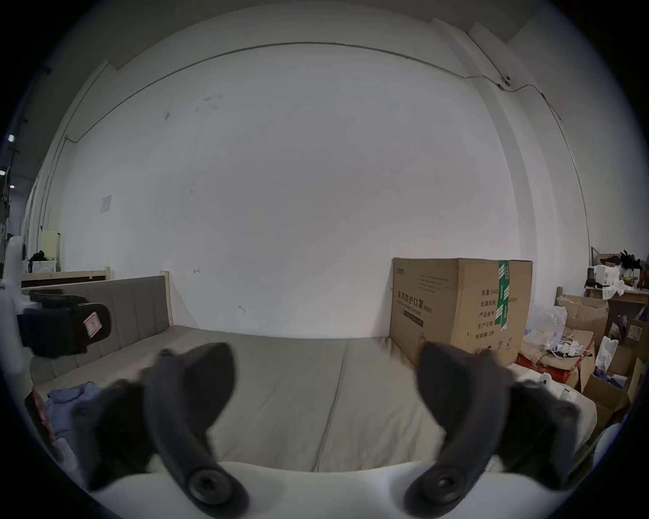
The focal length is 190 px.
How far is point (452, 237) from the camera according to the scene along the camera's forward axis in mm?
1130

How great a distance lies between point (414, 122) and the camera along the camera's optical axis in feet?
3.622

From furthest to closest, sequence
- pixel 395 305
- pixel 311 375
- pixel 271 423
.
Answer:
pixel 395 305 → pixel 311 375 → pixel 271 423

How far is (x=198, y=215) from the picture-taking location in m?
1.082

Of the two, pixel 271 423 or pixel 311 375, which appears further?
pixel 311 375

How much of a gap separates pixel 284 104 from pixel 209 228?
41.08 inches

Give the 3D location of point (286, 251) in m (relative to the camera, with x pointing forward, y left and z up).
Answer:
(1.105, 0.219, 0.048)

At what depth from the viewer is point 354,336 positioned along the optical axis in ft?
3.667

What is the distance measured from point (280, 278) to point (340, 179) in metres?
0.696

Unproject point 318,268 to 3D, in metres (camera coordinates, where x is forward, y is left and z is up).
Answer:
(1.112, 0.036, -0.048)

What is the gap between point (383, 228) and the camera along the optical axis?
1122mm

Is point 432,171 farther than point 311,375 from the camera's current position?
Yes

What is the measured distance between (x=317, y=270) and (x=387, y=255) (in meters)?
0.429

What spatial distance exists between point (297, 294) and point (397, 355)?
0.651 meters

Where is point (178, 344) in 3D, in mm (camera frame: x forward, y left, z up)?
(795, 804, -466)

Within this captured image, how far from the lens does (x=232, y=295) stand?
1.093 metres

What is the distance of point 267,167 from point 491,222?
5.701 ft

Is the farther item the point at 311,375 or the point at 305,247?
the point at 305,247

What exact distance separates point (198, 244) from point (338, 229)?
911 mm

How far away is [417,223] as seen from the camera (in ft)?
3.691

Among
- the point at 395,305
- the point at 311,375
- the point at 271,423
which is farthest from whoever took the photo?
the point at 395,305

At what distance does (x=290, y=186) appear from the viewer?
110.1 cm

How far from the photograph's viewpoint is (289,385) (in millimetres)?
614
